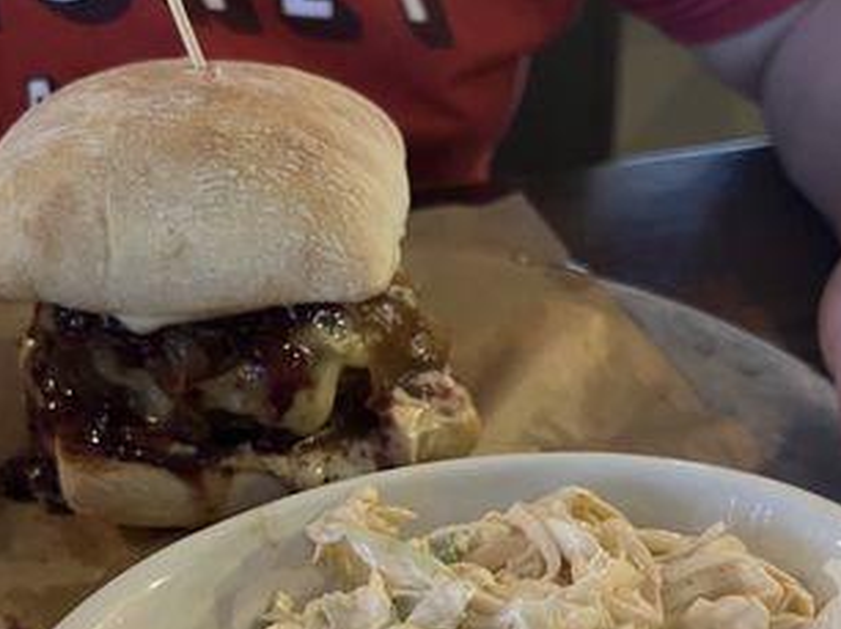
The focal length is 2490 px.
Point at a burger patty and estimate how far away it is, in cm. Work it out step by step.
Location: (212, 383)
Edges: (31, 410), (443, 350)
Size in pixels = sqrt((443 - 31)**2 + (410 - 350)**2) = 416 px
Physical size ~ 9.8 cm
Distance = focal length * physical size / size in pixels = 2490 * 9.8 / 416 = 58.7 cm
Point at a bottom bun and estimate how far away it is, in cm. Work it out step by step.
Location: (270, 476)
Edges: (72, 509), (474, 421)
Size in pixels = sqrt((474 - 72)**2 + (509 - 421)**2) = 412 px
Physical size ~ 9.8 cm
Distance = focal length * physical size / size in pixels = 2490 * 9.8 / 412 = 59.2 cm
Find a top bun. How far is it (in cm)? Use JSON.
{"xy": [188, 193], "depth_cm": 56.2}
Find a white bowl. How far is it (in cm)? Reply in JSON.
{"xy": [215, 611], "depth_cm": 51.9}
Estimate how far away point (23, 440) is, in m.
0.614
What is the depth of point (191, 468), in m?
0.589
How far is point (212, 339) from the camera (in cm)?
58.3
